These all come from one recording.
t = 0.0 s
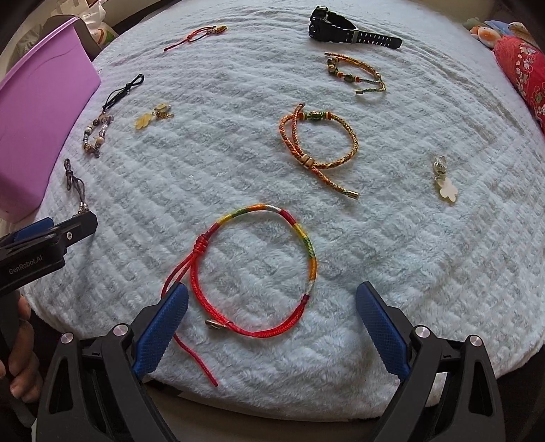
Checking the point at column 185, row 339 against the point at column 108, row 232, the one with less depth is the point at column 185, row 339.
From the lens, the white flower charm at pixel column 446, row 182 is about 12 cm away.
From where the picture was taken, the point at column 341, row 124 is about 14 cm away.
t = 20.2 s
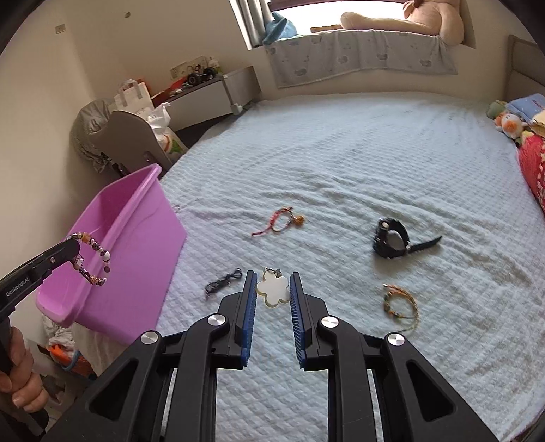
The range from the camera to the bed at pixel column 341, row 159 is 55 cm.
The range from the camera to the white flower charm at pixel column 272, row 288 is 12 cm.
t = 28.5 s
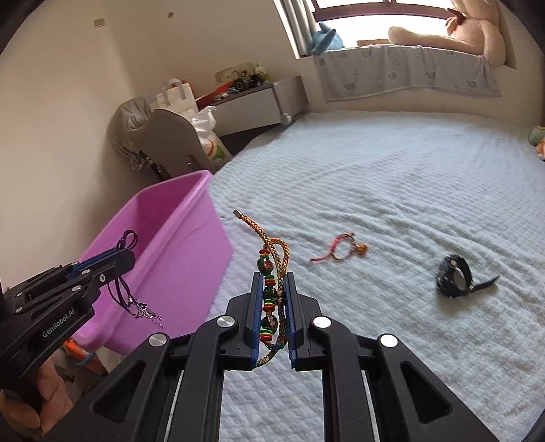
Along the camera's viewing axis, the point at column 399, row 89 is 90 cm out.
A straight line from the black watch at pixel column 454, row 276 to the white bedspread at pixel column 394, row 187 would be 30 cm long.
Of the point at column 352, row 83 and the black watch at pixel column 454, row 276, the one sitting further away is the point at column 352, row 83.
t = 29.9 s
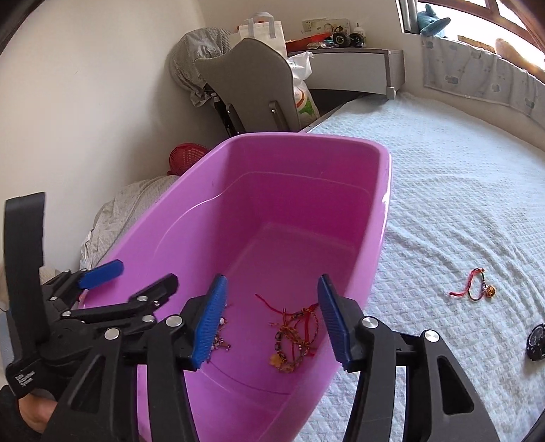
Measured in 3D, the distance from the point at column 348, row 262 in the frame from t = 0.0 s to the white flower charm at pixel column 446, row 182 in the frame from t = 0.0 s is 10 cm.
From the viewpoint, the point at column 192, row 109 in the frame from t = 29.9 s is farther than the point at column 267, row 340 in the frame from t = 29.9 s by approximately 83 cm.
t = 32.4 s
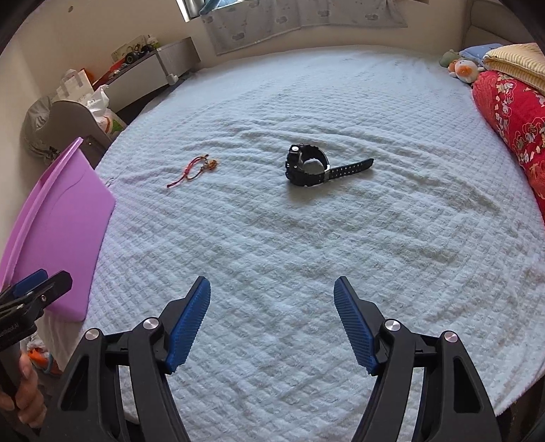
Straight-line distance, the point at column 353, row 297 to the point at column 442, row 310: 18 cm.
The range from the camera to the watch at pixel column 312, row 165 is 34 cm.
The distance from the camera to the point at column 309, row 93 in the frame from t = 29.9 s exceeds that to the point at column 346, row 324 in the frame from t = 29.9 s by 72 cm.
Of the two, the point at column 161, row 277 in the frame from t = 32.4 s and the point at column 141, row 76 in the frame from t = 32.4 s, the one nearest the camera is the point at column 161, row 277 in the frame from t = 32.4 s.
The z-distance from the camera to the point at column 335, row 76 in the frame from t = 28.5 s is 103 cm.
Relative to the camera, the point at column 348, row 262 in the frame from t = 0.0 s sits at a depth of 11 cm.
